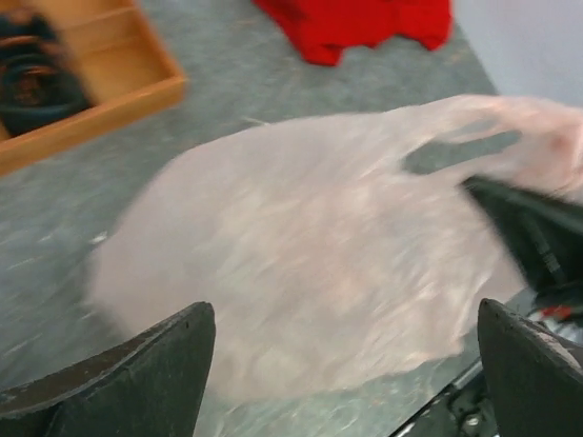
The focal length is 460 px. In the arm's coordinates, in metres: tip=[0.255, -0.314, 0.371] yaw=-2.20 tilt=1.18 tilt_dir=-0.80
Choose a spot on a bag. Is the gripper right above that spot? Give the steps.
Bag: at (338, 252)
Going straight down, the gripper lands at: (213, 354)
Error right in the picture ≈ 0.041 m
Error up in the picture ≈ 0.051 m
Picture right, in the arm's axes = (cos(yaw), sin(yaw)) = (cos(-2.20), sin(-2.20)) = (-0.589, -0.808)
Picture up, in the arm's axes = (-sin(yaw), cos(yaw)) = (0.808, -0.589)
Move = error right × picture right + error up × picture up = 0.041 × (-0.589, -0.808) + 0.051 × (0.808, -0.589) = (0.017, -0.063) m
Target = tip + move = (0.255, -0.314) + (0.017, -0.063) = (0.272, -0.377) m
Length of the move = √(0.017² + (-0.063)²) = 0.065 m
Lined up (within 0.02 m)? 0.065 ≥ 0.02, so no
